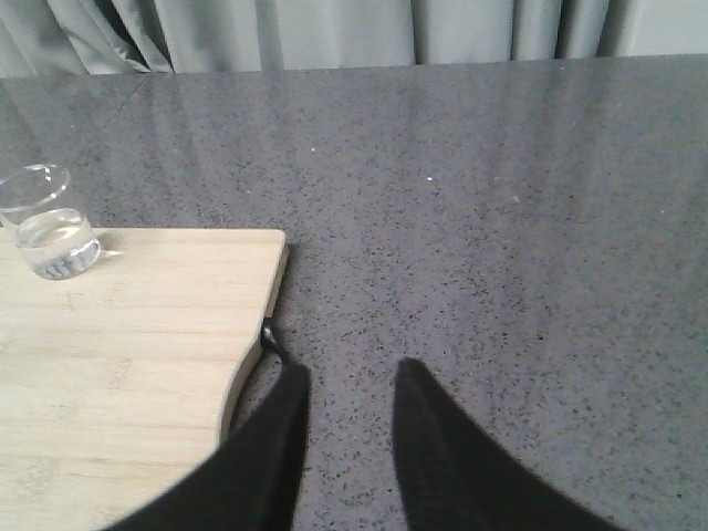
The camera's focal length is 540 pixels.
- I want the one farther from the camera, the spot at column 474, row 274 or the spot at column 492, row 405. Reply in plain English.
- That would be the spot at column 474, row 274.
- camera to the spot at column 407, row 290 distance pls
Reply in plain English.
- Maybe 0.359 meters.
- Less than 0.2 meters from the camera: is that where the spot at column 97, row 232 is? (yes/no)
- no
